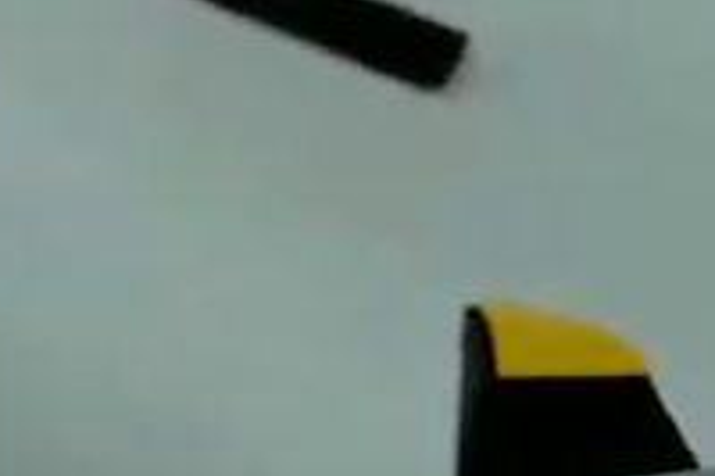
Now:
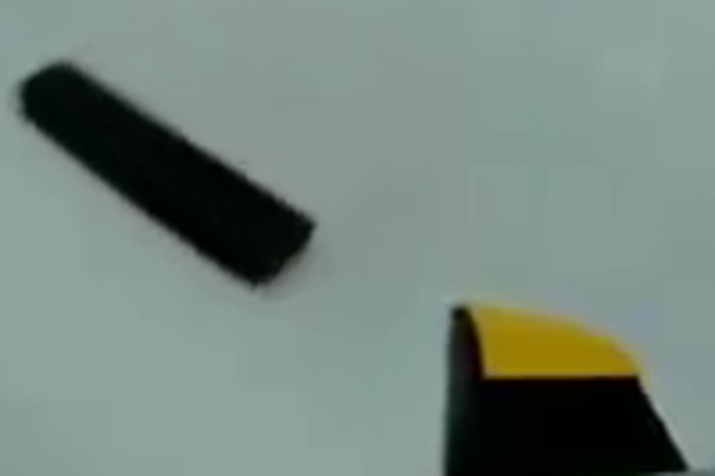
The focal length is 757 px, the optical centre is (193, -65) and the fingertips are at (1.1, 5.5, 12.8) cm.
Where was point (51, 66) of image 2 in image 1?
out of view
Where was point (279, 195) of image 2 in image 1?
[422, 24]
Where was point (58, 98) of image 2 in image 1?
out of view
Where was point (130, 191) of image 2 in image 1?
[301, 32]
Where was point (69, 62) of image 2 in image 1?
out of view
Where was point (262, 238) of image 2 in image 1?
[423, 52]
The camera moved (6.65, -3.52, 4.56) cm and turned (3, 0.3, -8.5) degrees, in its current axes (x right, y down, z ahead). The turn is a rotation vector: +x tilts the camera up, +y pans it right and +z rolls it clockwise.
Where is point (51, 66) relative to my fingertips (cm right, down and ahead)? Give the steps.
In image 1: out of view, so can't triangulate
Estimated depth ~ 36.5 cm
Right of the camera ~ -7.0 cm
Down from the camera ~ 6.5 cm
From the fingertips = (right, down, depth) - fingertips = (-7.0, 6.5, 36.5) - (1.1, 5.5, 12.8) = (-8.1, 1.0, 23.7) cm
Would the fingertips close on that exact spot? no
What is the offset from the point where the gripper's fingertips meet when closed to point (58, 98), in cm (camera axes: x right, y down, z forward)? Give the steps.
In image 1: out of view, so can't triangulate
Estimated depth ~ 34.6 cm
Right of the camera ~ -6.3 cm
Down from the camera ~ 7.7 cm
From the fingertips = (right, down, depth) - fingertips = (-6.3, 7.7, 34.6) - (1.1, 5.5, 12.8) = (-7.4, 2.2, 21.8) cm
Would the fingertips close on that exact spot? no
